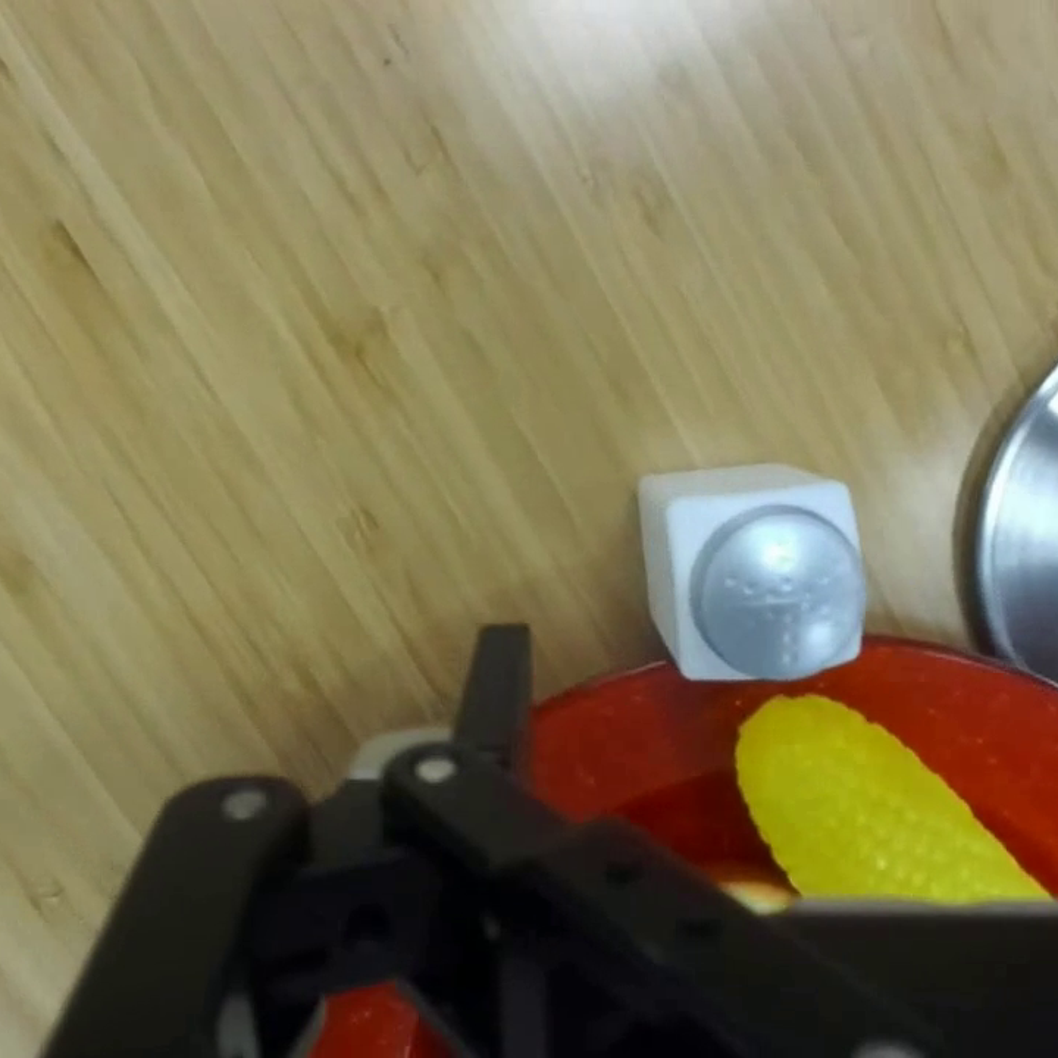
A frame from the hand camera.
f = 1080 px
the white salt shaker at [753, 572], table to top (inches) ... 2.7
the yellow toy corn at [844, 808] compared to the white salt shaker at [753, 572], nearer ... white salt shaker
